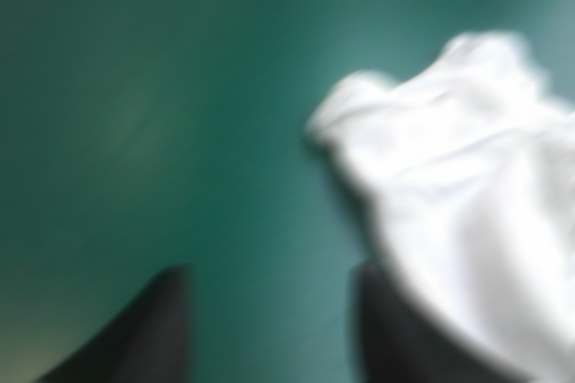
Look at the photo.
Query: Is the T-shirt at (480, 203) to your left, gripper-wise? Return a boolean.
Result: False
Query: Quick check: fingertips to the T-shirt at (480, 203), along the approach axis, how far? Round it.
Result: 6 in.
